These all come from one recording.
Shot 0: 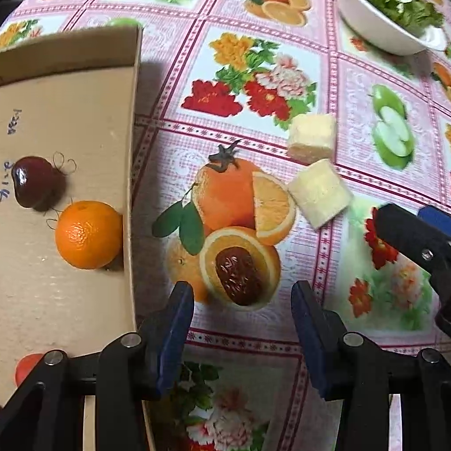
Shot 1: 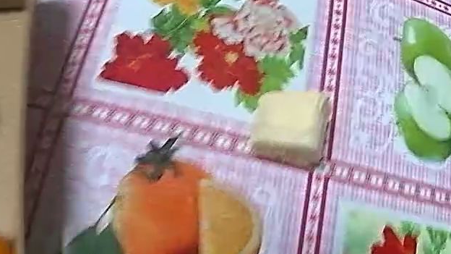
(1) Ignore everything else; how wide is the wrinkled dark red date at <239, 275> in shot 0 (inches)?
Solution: around 0.8 inches
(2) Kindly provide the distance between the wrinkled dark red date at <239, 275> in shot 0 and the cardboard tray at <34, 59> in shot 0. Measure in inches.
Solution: around 8.4 inches
